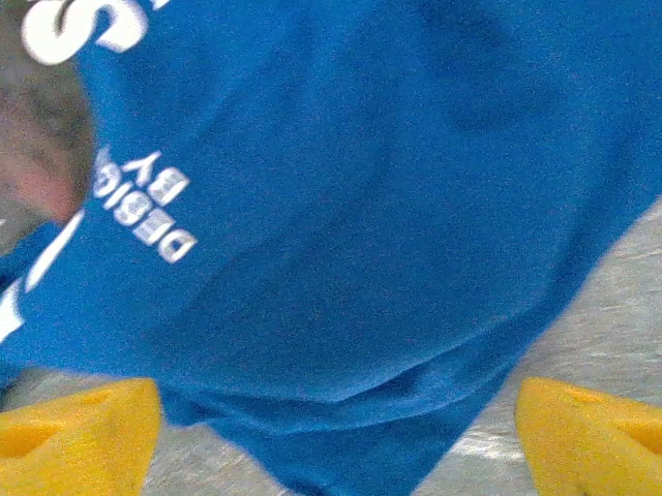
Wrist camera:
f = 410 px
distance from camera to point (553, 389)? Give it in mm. 82 mm.
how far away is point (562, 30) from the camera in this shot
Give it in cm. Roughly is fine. 12 cm.
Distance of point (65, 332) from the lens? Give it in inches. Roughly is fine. 4 in.
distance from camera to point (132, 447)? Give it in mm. 83 mm.
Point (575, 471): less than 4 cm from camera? No.
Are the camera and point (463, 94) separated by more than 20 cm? No.
